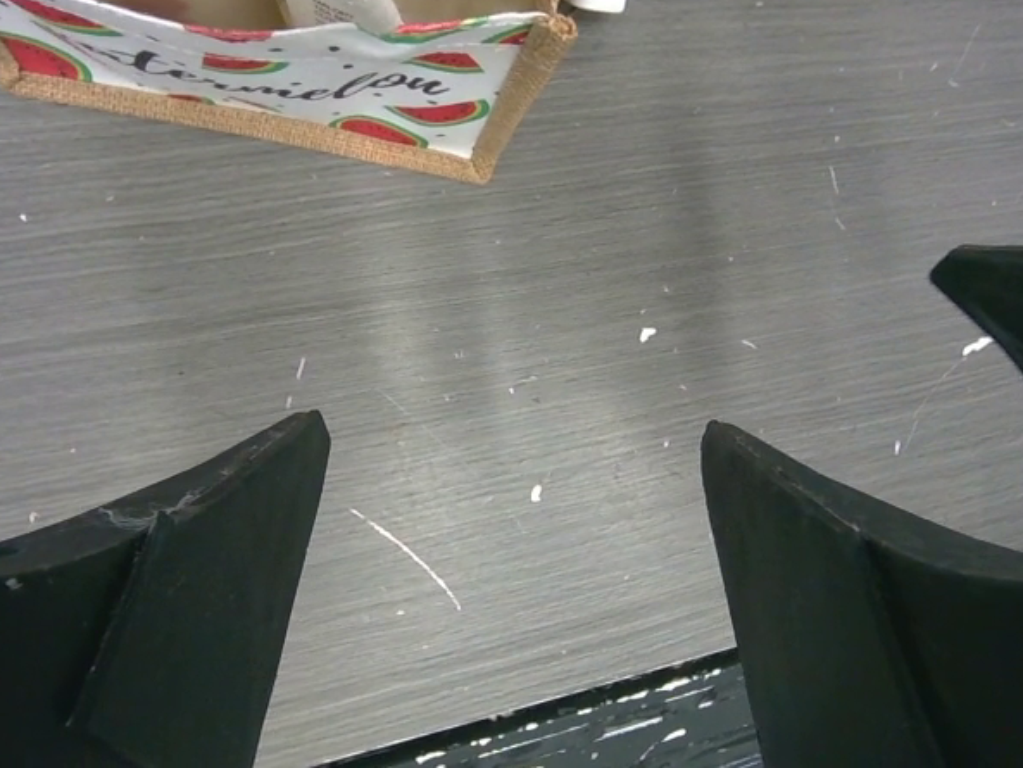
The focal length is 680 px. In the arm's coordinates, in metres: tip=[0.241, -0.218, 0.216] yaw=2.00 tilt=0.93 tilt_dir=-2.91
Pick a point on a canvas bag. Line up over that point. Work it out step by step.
Canvas bag: pixel (432, 95)
Going straight down, the gripper lands at: (416, 396)
Offset right in the picture: about -0.005 m, ignoring height (the point only appears right of the landing spot because of the viewpoint)
Offset up in the picture: about 0.122 m
Picture right, in the arm's axes = (cos(yaw), sin(yaw)) = (cos(2.00), sin(2.00)) = (-0.416, 0.909)
Picture up, in the arm's axes = (-sin(yaw), cos(yaw)) = (-0.909, -0.416)
Move = offset right * picture right + offset up * picture up = -0.005 * (-0.416, 0.909) + 0.122 * (-0.909, -0.416) = (-0.109, -0.055) m
Target = tip + move = (0.241, -0.218) + (-0.109, -0.055) = (0.132, -0.273) m
Length of the move = sqrt((-0.109)^2 + (-0.055)^2) = 0.122 m
Lined up before moving (within 0.02 m)? 0.122 >= 0.02, so no
